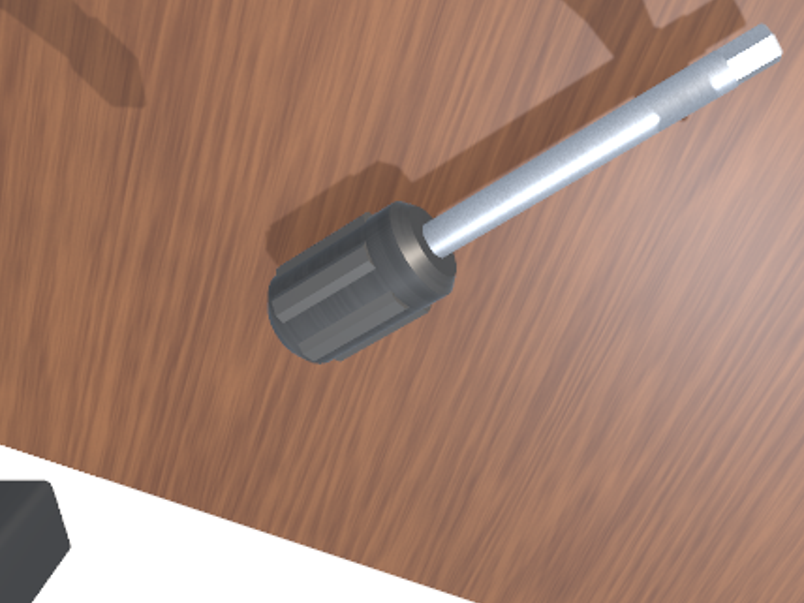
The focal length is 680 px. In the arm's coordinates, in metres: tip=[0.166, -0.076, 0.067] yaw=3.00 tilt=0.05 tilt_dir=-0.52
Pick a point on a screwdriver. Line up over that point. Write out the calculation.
Screwdriver: at (412, 250)
Going straight down, the gripper lands at: (523, 235)
Error right in the picture ≈ -0.023 m
Error up in the picture ≈ 0.006 m (measured in the arm's xy plane; from this camera angle, the point appears below the landing spot)
Picture right, in the arm's axes = (cos(yaw), sin(yaw)) = (cos(3.00), sin(3.00)) = (-0.990, 0.141)
Picture up, in the arm's axes = (-sin(yaw), cos(yaw)) = (-0.141, -0.990)
Move = error right × picture right + error up × picture up = -0.023 × (-0.990, 0.141) + 0.006 × (-0.141, -0.990) = (0.022, -0.009) m
Target = tip + move = (0.166, -0.076) + (0.022, -0.009) = (0.188, -0.085) m
Length of the move = √(0.022² + (-0.009)²) = 0.024 m
Lined up before the move (within 0.02 m)? 0.024 ≥ 0.02, so no
